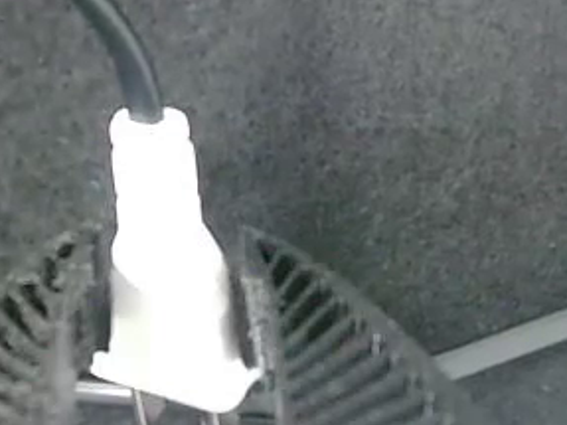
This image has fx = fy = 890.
Query: Under 7 cm from the camera, pixel (164, 84)? (yes/no)
Result: No
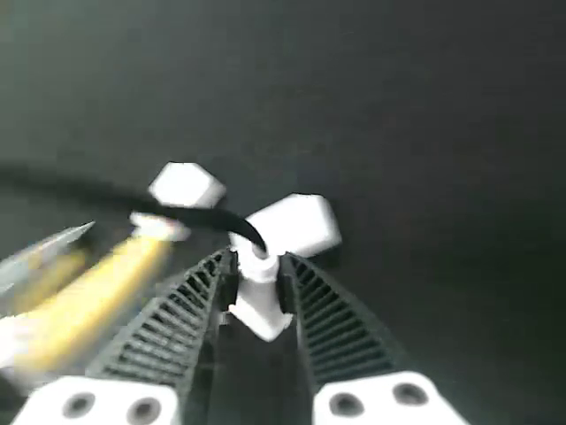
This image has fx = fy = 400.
Query: Under 50 cm from the camera, the white block at (296, 221)? (yes/no)
Result: Yes
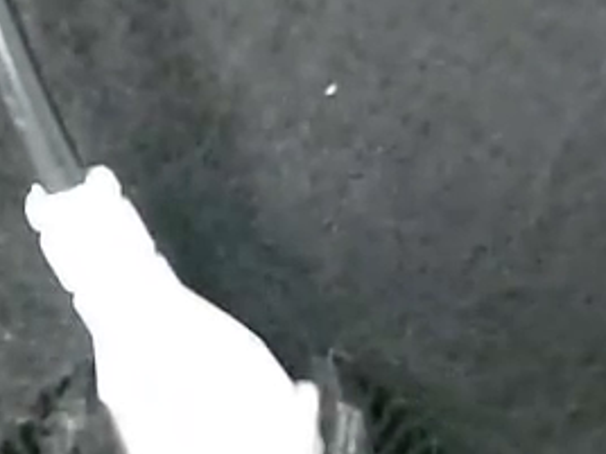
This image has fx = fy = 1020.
Query: Under 20 cm from the camera, pixel (310, 25)? (yes/no)
Result: Yes
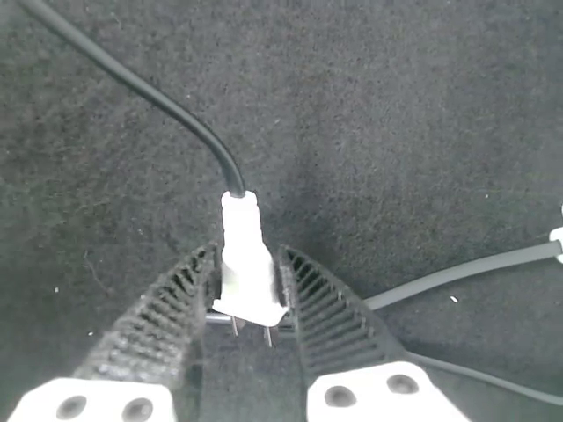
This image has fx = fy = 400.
Query: Under 8.3 cm from the camera, pixel (88, 320)? (yes/no)
Result: No
